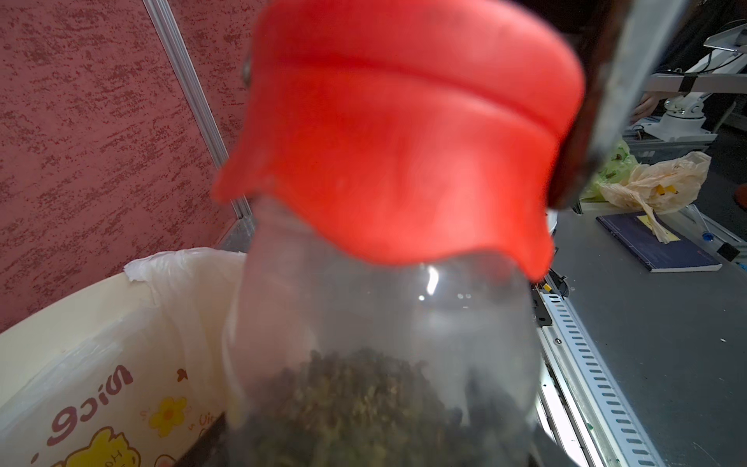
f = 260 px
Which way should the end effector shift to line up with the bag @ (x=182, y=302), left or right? left
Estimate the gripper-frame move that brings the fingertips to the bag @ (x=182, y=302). left 7.2 inches, down 3.3 inches, forward 5.3 inches
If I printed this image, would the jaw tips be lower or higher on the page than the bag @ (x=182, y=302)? lower
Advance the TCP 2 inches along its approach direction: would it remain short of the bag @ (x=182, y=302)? yes
